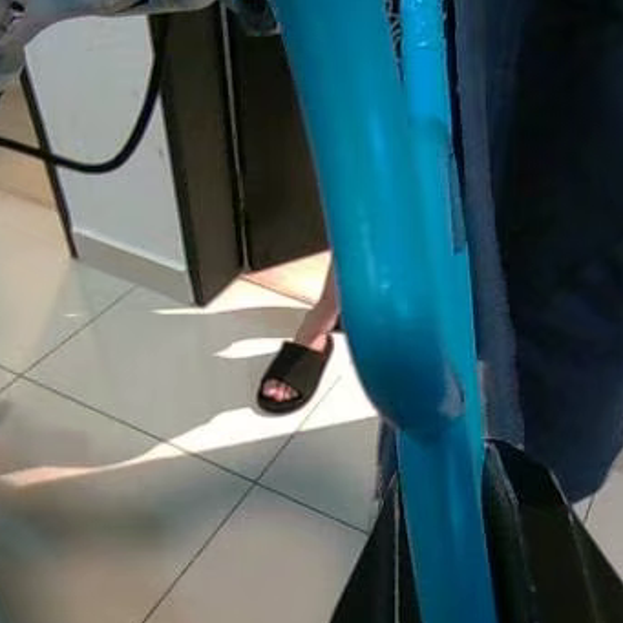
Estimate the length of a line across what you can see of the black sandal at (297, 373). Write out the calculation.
Physical size ≈ 9.2 cm
Edge pixels: (272, 361), (318, 384)
Apparent size = √((318 - 272)² + (384 - 361)²) = 51 px
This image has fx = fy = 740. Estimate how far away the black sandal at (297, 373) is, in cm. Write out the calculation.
Depth = focal length · physical size / apparent size = 740 · 9.2 / 51 = 133.5 cm
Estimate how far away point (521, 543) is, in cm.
7.4
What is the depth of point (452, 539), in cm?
6.1
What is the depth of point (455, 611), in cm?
6.2
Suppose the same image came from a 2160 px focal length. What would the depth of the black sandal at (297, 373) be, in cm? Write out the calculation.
Depth = focal length · physical size / apparent size = 2160 · 9.2 / 51 = 389.6 cm
